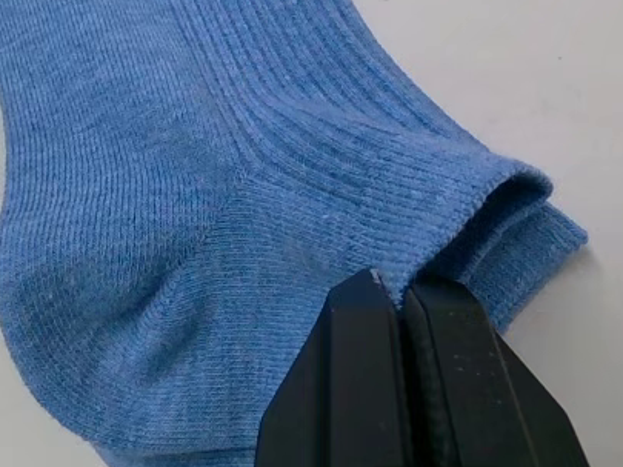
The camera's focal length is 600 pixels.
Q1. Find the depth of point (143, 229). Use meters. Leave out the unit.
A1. 0.112

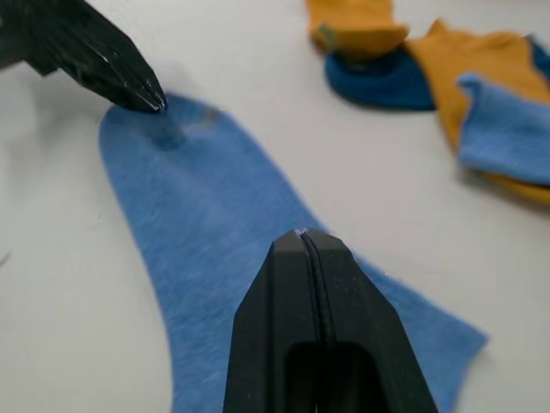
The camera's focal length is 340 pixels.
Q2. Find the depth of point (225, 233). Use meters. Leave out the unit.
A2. 0.140

